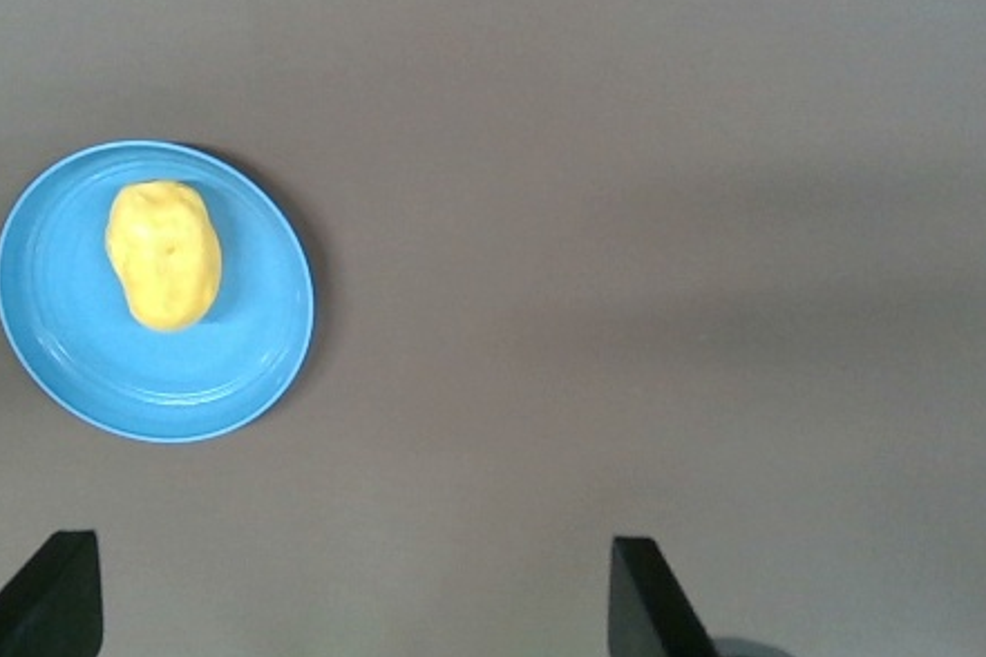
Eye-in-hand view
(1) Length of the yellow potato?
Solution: 8.7 centimeters
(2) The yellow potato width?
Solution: 6.0 centimeters
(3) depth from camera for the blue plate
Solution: 55.9 centimeters
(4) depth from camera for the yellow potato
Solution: 49.3 centimeters
